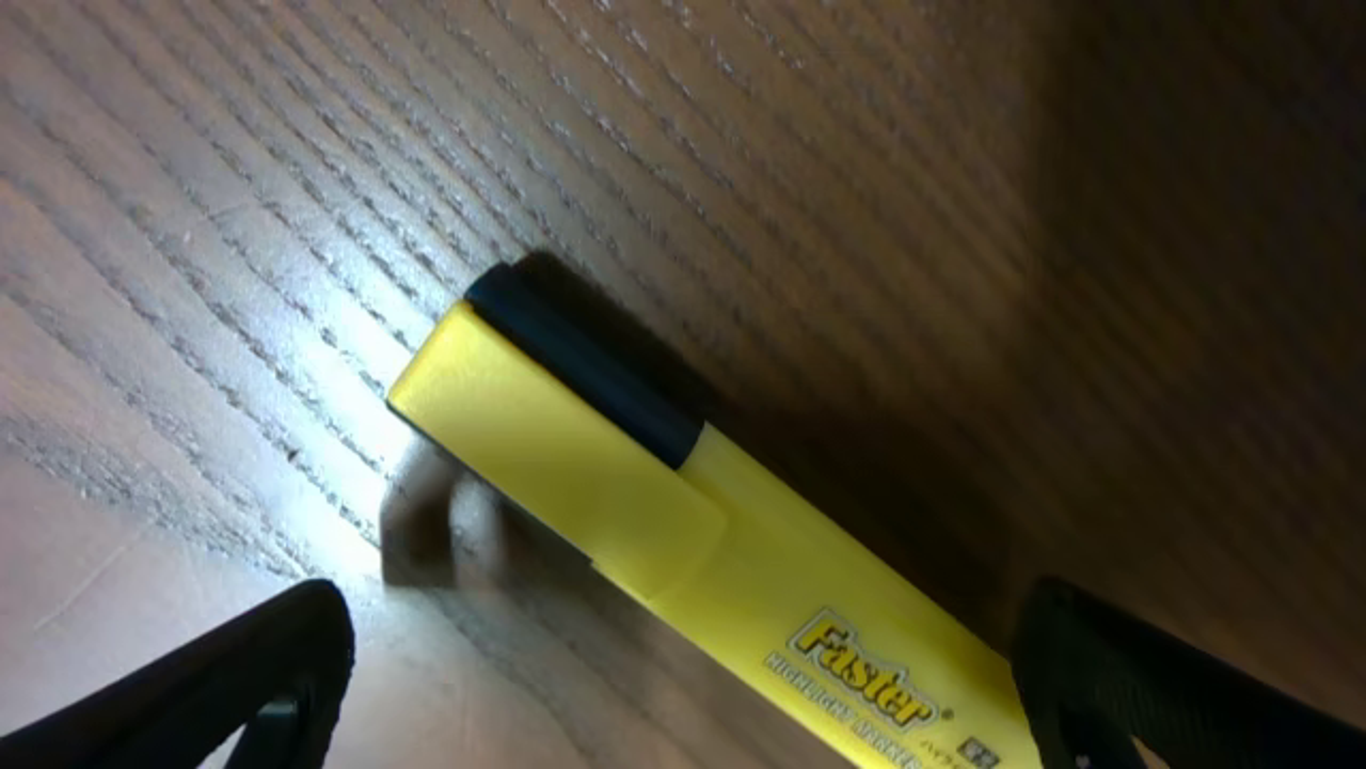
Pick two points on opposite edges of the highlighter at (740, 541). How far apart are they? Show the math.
Actual span ~ 2.3 cm
Edges: (673, 628), (785, 485)
Span in the image = sqrt((785 - 673)**2 + (628 - 485)**2) = 182 px
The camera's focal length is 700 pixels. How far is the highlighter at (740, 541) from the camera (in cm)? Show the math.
Depth = focal length * actual span / span in the image = 700 * 2.3 / 182 = 8.8 cm
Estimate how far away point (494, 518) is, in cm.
10.3
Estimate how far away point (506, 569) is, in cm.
10.6
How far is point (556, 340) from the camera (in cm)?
8.4
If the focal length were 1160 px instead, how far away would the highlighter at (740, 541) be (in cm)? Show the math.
Depth = focal length * actual span / span in the image = 1160 * 2.3 / 182 = 14.7 cm
